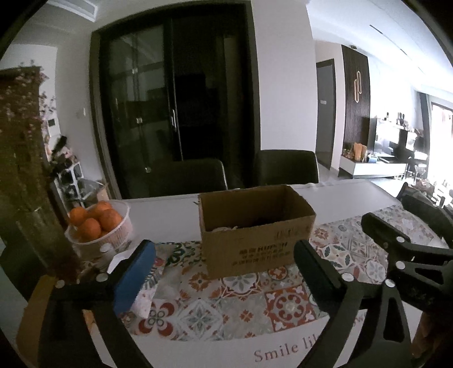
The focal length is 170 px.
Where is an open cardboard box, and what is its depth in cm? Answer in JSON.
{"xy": [254, 229], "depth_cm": 30.3}
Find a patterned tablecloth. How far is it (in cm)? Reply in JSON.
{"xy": [243, 305], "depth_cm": 30.1}
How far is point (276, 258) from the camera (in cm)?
35.7
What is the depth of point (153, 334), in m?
0.235
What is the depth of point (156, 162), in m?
1.575
